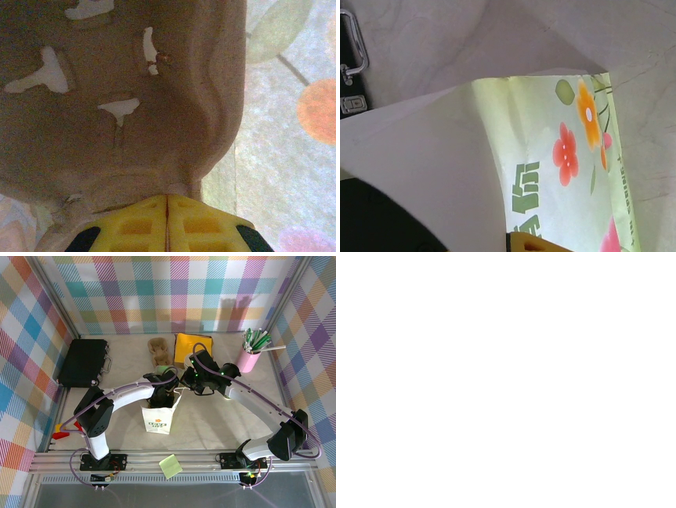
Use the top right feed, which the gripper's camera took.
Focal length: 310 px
### How far does the point at (667, 179) lie from the point of view of this shot? A rough figure will do.
Roughly 26 cm.

### how far the point at (434, 91) from the point at (601, 49)
A rough figure will do.
Somewhere around 23 cm.

### The point at (660, 225) or the point at (434, 91): which one is nearer the camera?
The point at (660, 225) is closer.

### Say the depth of the point at (572, 40). A rough figure will do.
Around 28 cm.

